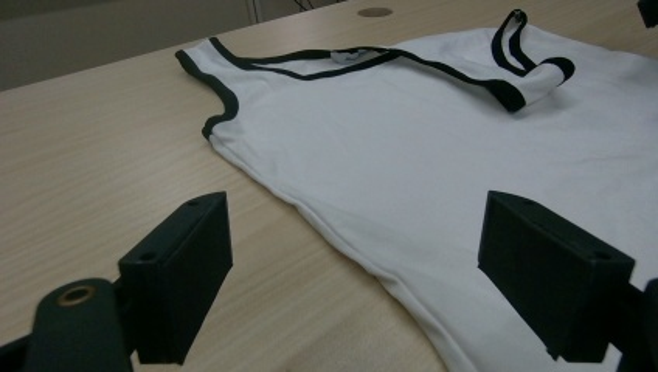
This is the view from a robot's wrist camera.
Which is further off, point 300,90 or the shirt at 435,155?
Ranking point 300,90 and the shirt at 435,155 by depth, the farther comes out as point 300,90.
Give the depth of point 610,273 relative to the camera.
The picture puts point 610,273 at a depth of 0.064 meters.
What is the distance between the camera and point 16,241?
The camera depth at point 16,241 is 0.183 meters.
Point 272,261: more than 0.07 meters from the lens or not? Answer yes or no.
Yes
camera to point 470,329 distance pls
The z-distance from the camera to point 470,329 is 0.128 meters.
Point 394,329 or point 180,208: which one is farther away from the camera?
Checking point 394,329 against point 180,208, the farther from the camera turns out to be point 394,329.
